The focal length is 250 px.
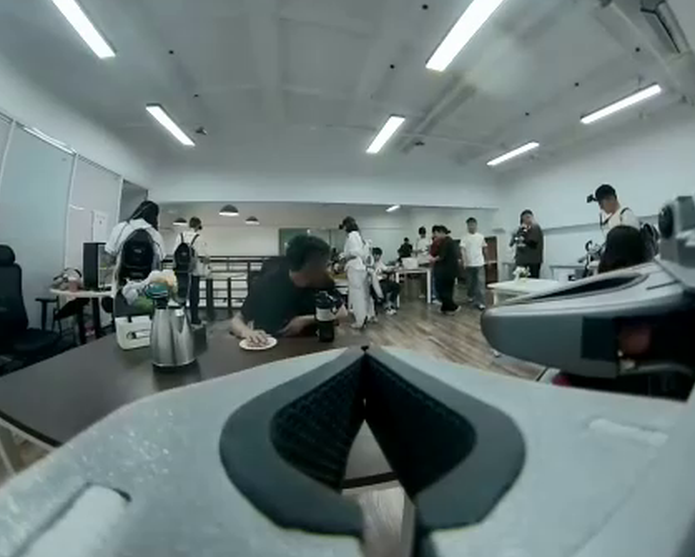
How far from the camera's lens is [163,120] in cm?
246.8

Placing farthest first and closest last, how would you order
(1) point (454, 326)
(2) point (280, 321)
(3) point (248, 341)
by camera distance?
(1) point (454, 326) > (2) point (280, 321) > (3) point (248, 341)

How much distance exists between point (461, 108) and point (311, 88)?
257.1 centimetres

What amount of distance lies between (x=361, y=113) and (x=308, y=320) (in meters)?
4.036

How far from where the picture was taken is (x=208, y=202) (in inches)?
180.97

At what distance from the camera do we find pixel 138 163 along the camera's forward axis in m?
3.547

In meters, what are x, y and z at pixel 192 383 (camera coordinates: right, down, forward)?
(-0.473, 0.335, 0.713)

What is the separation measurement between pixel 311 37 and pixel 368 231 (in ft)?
14.212

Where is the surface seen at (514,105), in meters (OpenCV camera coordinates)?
(2.782, -2.773, 2.990)

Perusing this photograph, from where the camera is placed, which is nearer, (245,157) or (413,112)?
(413,112)

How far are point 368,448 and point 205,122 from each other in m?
5.612

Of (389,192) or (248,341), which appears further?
(389,192)

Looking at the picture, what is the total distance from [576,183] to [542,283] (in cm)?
356.3

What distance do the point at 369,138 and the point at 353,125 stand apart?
0.807m

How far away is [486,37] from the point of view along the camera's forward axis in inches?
72.00

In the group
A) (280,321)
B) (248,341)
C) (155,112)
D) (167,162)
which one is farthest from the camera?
(167,162)

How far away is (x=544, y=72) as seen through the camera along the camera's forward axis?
2.106 m

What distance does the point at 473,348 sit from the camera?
276.4 centimetres

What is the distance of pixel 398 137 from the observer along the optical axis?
15.003 feet

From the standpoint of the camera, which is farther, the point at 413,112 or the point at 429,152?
the point at 429,152

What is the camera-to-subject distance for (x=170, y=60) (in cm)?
226.8

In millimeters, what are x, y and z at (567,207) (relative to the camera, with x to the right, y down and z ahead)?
(4497, -1271, 3896)

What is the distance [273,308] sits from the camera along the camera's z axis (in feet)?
4.746
